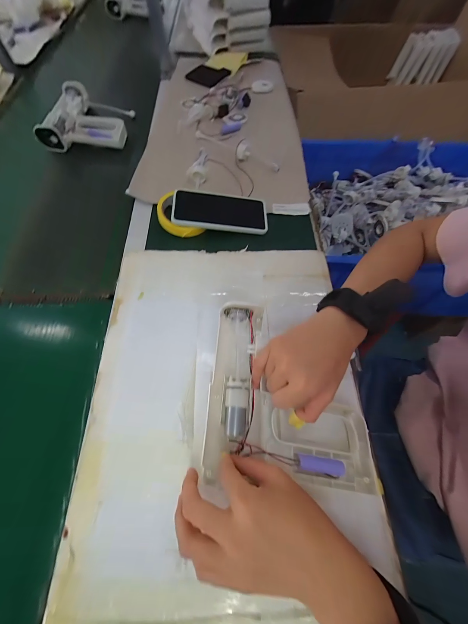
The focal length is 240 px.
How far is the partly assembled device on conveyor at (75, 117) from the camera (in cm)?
61.1
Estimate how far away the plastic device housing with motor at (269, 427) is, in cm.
29.5
